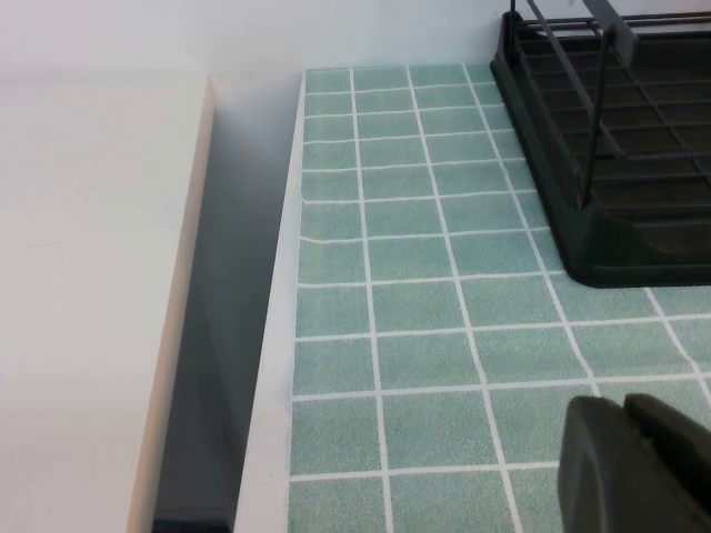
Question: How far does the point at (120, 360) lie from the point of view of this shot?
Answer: From the lens, the point at (120, 360) is about 36.6 centimetres away.

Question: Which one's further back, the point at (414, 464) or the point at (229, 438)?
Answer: Between the point at (229, 438) and the point at (414, 464), the one that lies farther from the camera is the point at (229, 438).

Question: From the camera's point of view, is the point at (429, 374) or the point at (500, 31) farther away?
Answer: Between the point at (500, 31) and the point at (429, 374), the object deeper in the scene is the point at (500, 31).

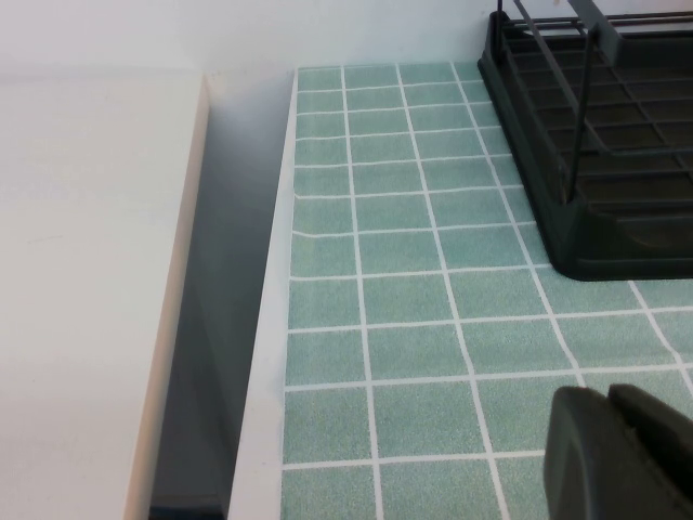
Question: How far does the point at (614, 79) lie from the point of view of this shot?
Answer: From the lens, the point at (614, 79) is about 53.7 centimetres away.

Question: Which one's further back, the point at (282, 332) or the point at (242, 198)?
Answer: Between the point at (242, 198) and the point at (282, 332), the one that lies farther from the camera is the point at (242, 198).

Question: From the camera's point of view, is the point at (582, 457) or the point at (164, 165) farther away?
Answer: Between the point at (164, 165) and the point at (582, 457), the object deeper in the scene is the point at (164, 165).

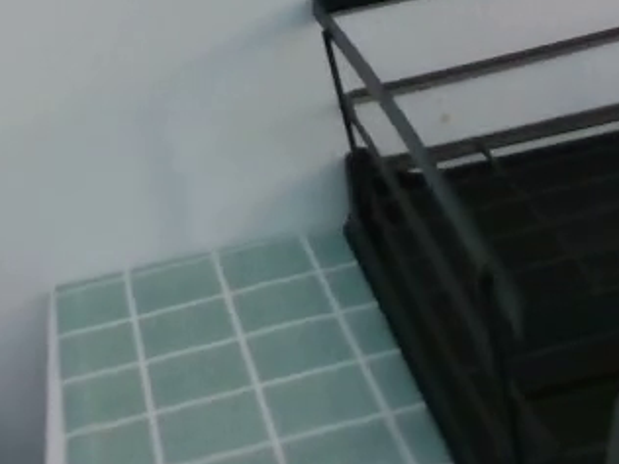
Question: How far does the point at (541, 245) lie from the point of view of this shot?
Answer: From the lens, the point at (541, 245) is about 60.4 centimetres away.

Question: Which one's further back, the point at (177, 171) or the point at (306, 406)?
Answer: Between the point at (306, 406) and the point at (177, 171), the one that lies farther from the camera is the point at (177, 171).

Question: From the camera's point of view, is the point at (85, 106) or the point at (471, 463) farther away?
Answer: Between the point at (471, 463) and the point at (85, 106), the object deeper in the scene is the point at (85, 106).

